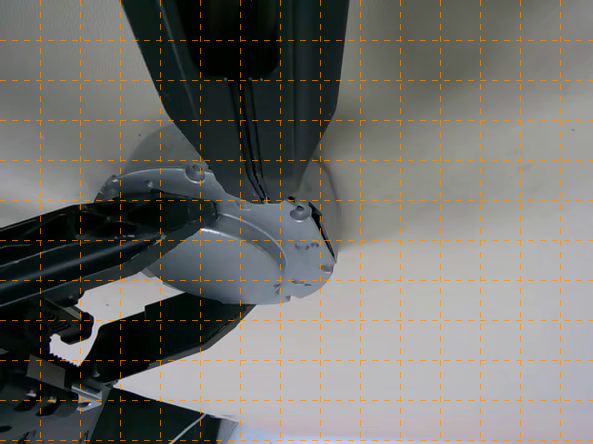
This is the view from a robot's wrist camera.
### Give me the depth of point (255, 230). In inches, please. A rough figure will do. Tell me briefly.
It's roughly 5 in from the lens.

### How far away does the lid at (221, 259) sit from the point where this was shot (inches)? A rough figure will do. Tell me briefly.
Depth: 5 in.

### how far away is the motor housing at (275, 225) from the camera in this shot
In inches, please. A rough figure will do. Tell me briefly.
Estimated at 5 in.

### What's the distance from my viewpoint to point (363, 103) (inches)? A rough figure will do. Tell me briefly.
Close to 5 in.

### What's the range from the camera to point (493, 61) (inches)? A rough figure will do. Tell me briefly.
4 in from the camera.

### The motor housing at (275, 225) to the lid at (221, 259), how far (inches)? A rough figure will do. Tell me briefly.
They're about 1 in apart.

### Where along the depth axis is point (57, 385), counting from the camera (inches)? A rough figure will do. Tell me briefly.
5 in.

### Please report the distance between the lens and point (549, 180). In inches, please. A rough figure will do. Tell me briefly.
Depth: 5 in.

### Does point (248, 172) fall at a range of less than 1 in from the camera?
No.

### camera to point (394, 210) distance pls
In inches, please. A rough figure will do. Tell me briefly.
Depth: 6 in.

